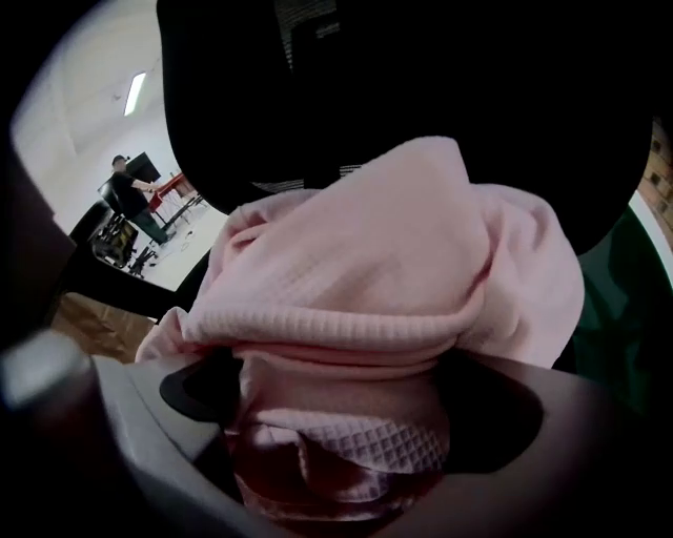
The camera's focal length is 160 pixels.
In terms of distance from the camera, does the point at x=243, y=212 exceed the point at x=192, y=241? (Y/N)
N
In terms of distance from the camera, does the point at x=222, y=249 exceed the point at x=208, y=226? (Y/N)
N
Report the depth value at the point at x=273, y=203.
10.7 cm
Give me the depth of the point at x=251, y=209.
10.9 cm
